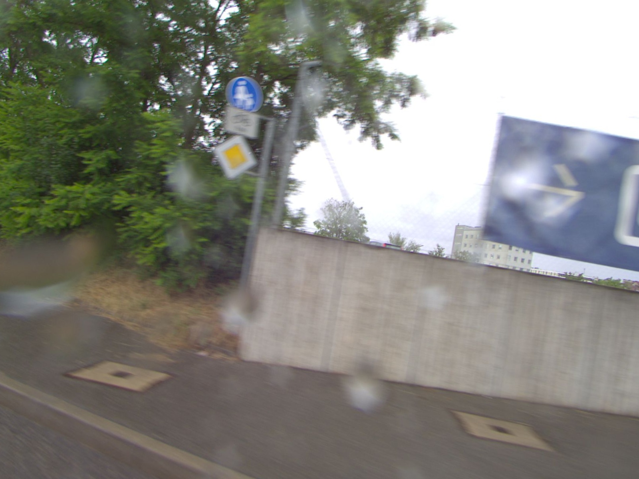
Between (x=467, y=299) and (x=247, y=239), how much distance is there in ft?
10.6

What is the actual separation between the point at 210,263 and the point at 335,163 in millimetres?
2690

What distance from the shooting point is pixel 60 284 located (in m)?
7.16

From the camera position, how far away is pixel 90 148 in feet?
28.5

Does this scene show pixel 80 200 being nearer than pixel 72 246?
Yes

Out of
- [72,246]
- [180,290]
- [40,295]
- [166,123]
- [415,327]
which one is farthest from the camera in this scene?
[72,246]

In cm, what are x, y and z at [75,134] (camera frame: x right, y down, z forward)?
(-510, -210, 820)

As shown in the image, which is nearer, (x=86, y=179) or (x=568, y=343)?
(x=568, y=343)

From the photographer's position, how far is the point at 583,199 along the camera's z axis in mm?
4734

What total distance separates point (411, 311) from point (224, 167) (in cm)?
276

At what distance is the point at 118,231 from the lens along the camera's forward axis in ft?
27.1

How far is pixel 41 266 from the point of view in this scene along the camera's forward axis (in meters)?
8.21

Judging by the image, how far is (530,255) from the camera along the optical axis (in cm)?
460

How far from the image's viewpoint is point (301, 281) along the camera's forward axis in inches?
178

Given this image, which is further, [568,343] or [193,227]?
[193,227]

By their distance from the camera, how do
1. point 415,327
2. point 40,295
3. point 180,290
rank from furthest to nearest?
point 40,295, point 180,290, point 415,327

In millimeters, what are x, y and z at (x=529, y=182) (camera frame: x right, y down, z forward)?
(2491, -647, 4740)

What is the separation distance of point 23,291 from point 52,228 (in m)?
1.22

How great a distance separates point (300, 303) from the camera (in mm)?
4516

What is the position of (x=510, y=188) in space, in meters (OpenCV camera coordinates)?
(2.25, -0.58, 4.69)

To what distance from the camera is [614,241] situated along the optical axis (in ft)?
15.5

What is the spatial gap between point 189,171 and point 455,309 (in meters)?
3.99

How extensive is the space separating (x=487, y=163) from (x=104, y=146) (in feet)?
26.3
